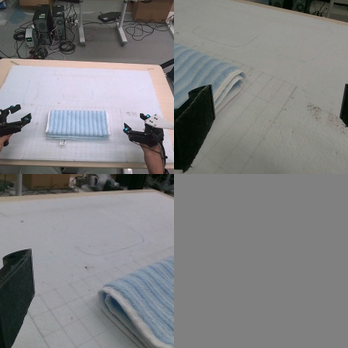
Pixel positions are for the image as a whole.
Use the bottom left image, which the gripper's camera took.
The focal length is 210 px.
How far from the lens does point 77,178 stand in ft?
8.270

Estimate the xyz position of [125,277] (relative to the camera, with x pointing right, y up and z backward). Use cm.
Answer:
(4.5, -2.0, -24.9)

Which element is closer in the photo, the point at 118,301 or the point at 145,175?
the point at 118,301

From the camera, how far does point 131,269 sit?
29.9 centimetres

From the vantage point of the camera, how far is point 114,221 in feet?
1.417

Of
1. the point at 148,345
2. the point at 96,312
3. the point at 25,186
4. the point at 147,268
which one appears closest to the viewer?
the point at 148,345

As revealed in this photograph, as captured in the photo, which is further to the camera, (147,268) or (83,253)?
(83,253)

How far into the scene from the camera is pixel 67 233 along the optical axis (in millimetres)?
352

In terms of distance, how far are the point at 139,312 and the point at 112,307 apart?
28mm

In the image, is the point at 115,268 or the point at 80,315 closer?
the point at 80,315

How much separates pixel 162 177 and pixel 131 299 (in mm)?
3906

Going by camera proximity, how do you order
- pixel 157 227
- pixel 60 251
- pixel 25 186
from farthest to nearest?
pixel 25 186
pixel 157 227
pixel 60 251

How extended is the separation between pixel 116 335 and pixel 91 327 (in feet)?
0.082

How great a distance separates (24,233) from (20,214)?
0.236 feet

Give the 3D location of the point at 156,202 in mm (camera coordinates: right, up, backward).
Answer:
(205, 174, -616)

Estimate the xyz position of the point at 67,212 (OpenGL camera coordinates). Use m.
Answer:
(-0.041, 0.101, -0.427)

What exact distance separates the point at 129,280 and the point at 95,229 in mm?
164

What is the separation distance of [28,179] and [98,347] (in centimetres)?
229.0

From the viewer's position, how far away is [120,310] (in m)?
0.221

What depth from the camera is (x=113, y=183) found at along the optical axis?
2431 millimetres

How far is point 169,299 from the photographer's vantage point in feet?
0.825

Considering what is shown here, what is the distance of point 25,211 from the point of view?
1.291 ft

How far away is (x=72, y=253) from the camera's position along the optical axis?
30.5cm
